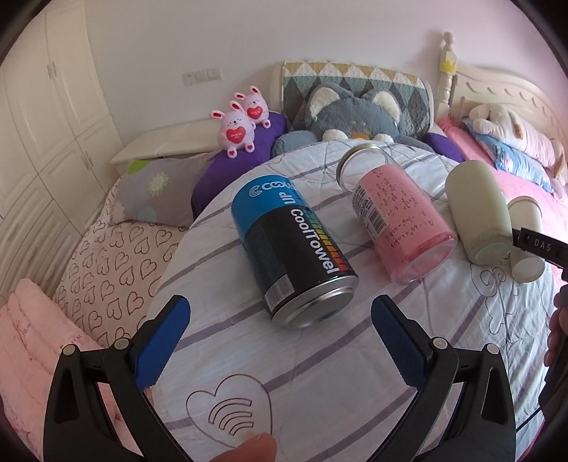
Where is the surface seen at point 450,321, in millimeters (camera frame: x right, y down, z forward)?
(154, 79, 140)

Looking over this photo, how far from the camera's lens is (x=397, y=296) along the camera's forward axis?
0.165 meters

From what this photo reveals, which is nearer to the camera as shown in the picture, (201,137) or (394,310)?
(394,310)

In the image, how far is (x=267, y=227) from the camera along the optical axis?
15.1cm

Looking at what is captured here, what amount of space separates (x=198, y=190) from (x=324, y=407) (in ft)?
1.863

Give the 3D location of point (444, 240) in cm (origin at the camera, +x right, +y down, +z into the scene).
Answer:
(12.5, 0.5, 13.1)

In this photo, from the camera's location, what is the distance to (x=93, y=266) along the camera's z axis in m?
0.772

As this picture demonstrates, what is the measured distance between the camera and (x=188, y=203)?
0.818 meters

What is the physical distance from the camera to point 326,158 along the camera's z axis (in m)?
0.308

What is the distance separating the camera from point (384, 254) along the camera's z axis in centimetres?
16.4

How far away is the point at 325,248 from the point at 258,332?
0.083m

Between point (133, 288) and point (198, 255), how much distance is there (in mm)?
703

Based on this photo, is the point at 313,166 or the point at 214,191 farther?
the point at 214,191

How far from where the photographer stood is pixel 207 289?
7.24 inches

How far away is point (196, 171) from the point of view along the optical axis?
831mm

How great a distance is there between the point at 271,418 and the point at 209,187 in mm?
555

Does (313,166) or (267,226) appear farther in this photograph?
(313,166)

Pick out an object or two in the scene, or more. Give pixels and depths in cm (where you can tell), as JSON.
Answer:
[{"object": "pink-filled glass jar", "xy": [398, 217]}, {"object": "wardrobe", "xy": [43, 124]}, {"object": "green cup", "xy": [478, 213]}, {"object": "grey plush cat", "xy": [359, 117], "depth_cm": 69.7}]
